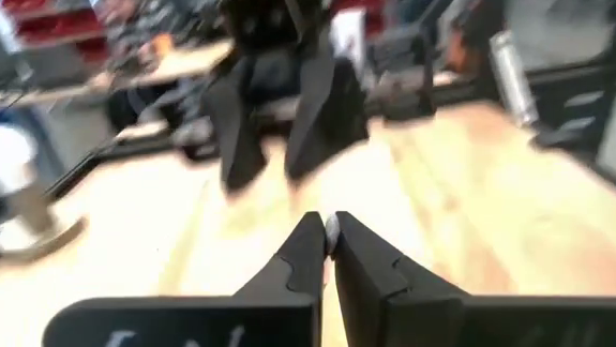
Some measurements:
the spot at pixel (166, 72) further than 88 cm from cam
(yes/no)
Yes.

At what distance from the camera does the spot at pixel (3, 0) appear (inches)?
Measured from the camera, the spot at pixel (3, 0) is 135.2 in away.

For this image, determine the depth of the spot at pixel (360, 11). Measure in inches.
Seen from the camera, the spot at pixel (360, 11) lies at a depth of 139.1 in.

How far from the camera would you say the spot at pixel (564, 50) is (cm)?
The camera sees the spot at pixel (564, 50) at a depth of 288.0 cm.

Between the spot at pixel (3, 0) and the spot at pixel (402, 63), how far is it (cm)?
The spot at pixel (3, 0) lies at a distance from the spot at pixel (402, 63) of about 484.1 cm.

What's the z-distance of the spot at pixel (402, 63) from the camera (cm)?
From the viewpoint of this photo, the spot at pixel (402, 63) is 21.6 cm away.

